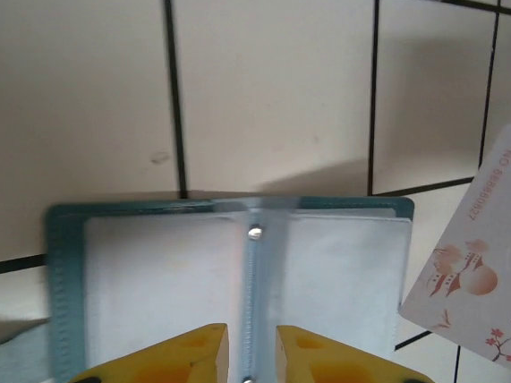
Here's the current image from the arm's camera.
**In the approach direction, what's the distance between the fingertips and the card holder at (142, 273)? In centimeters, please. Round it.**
about 4 cm

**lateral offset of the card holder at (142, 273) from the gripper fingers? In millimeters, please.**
left 40 mm

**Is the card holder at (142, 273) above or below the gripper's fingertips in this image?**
above

